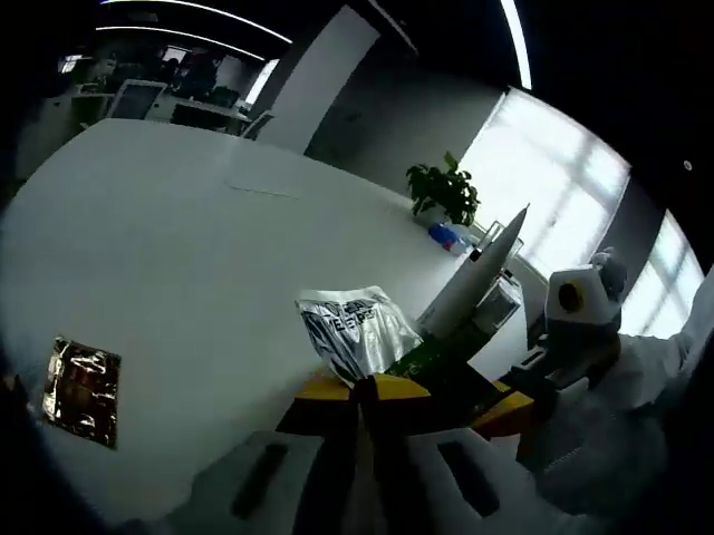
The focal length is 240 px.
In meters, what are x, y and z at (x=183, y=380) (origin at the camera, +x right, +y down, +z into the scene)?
(-0.112, 0.071, 0.104)

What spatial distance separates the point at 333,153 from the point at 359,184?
261.6 centimetres

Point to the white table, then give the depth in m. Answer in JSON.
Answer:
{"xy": [200, 223], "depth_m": 0.236}

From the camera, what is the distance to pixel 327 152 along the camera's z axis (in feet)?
10.959

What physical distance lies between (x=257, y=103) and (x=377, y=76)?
6.116 ft

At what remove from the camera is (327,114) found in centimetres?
330.4

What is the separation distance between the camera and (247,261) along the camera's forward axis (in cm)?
23.4

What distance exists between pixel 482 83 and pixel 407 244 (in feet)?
9.701

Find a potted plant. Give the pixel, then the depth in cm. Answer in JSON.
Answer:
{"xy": [444, 190], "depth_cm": 94.1}

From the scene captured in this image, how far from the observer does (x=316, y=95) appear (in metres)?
2.325

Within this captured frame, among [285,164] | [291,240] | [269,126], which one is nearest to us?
[291,240]

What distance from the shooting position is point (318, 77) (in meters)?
2.151

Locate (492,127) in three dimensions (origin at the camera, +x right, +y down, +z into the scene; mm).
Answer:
(1496, -1594, 2047)

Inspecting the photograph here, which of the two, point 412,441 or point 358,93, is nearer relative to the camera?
point 412,441

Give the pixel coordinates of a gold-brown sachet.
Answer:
[80,379]

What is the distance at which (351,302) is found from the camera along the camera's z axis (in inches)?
6.16

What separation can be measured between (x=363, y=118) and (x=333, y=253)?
337.8cm

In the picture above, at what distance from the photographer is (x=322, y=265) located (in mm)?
309

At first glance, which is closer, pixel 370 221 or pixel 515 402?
pixel 515 402

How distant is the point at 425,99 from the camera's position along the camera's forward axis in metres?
2.433
